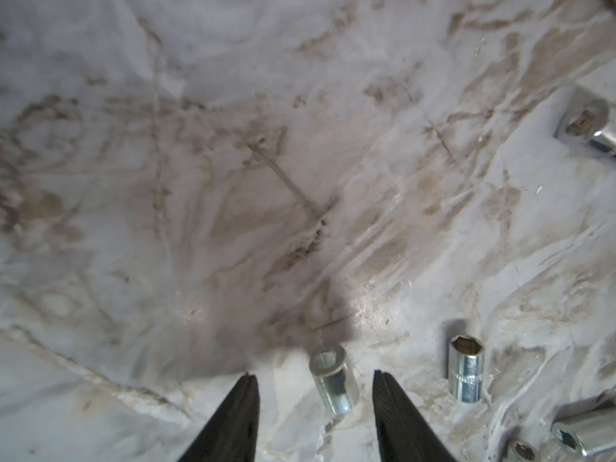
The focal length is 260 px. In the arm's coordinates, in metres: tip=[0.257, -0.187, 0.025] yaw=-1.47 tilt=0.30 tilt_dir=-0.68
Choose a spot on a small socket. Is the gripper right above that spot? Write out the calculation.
Small socket: at (334, 380)
Where the gripper would land: (316, 380)
Offset right in the image ≈ 0.006 m
Offset up in the image ≈ 0.000 m
Image right, in the arm's axes = (cos(yaw), sin(yaw)) = (cos(-1.47), sin(-1.47)) = (0.101, -0.995)
Image up, in the arm's axes = (-sin(yaw), cos(yaw)) = (0.995, 0.101)
Move = offset right × image right + offset up × image up = 0.006 × (0.101, -0.995) + 0.000 × (0.995, 0.101) = (0.001, -0.006) m
Goal = tip + move = (0.257, -0.187) + (0.001, -0.006) = (0.258, -0.193) m
Distance to move = √(0.001² + (-0.006)²) = 0.006 m
Lined up (within 0.02 m)? 0.006 < 0.02, so yes
